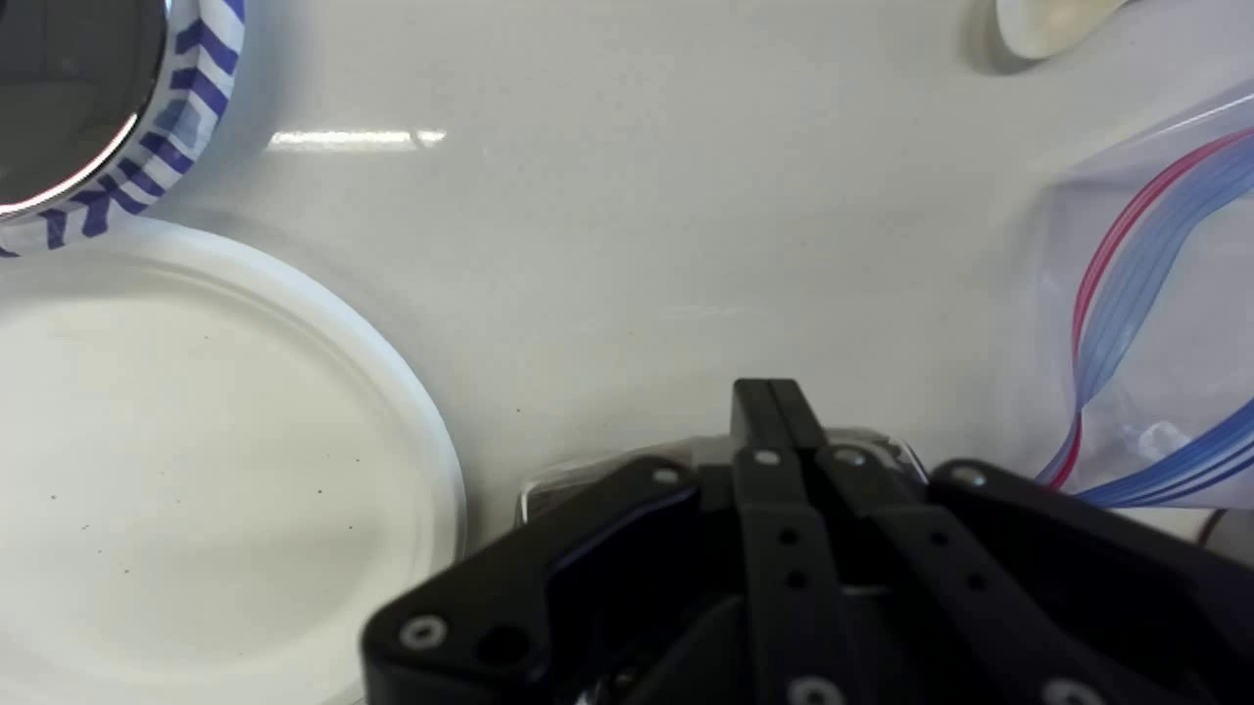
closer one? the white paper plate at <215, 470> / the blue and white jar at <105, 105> the blue and white jar
